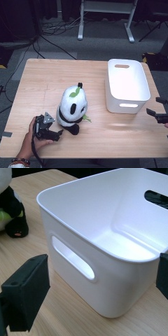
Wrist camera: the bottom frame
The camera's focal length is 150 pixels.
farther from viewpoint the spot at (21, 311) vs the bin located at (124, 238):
the bin located at (124, 238)
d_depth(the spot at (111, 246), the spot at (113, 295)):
7 inches
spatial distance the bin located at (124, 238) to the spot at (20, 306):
14 inches
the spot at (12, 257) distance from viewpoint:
13 inches
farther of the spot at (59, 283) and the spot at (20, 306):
the spot at (59, 283)
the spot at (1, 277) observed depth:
11 inches
